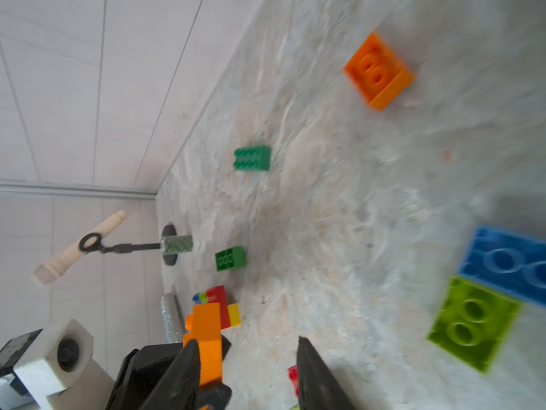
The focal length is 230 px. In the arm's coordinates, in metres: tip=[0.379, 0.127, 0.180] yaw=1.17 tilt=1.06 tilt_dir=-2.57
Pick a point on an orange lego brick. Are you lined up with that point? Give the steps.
Orange lego brick: at (378, 74)
Spot straight below the gripper: (414, 290)
Gap right in the image ≈ -0.014 m
Gap up in the image ≈ 0.169 m
Image right, in the arm's axes = (cos(yaw), sin(yaw)) = (cos(1.17), sin(1.17)) = (0.390, 0.921)
Image up, in the arm's axes = (-sin(yaw), cos(yaw)) = (-0.921, 0.390)
Move = gap right × image right + gap up × image up = -0.014 × (0.390, 0.921) + 0.169 × (-0.921, 0.390) = (-0.161, 0.053) m
New position = tip + move = (0.379, 0.127) + (-0.161, 0.053) = (0.218, 0.180) m
Distance to move = √((-0.161)² + 0.053²) = 0.169 m
Lined up (within 0.02 m)? 0.169 ≥ 0.02, so no
